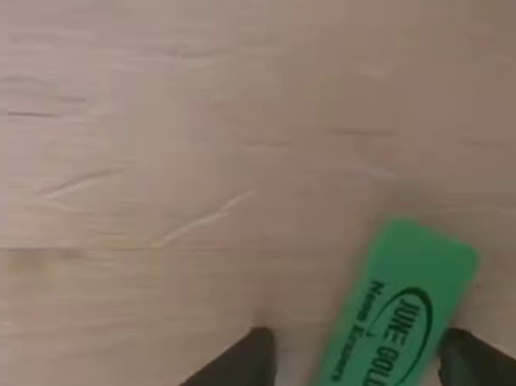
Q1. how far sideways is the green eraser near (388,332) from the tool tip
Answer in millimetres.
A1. right: 4 millimeters

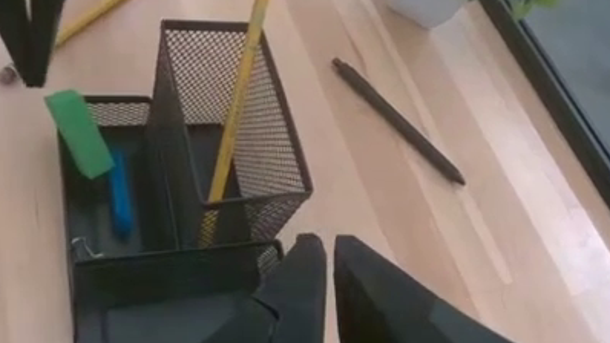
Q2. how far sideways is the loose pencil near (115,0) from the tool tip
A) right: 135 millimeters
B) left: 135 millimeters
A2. B

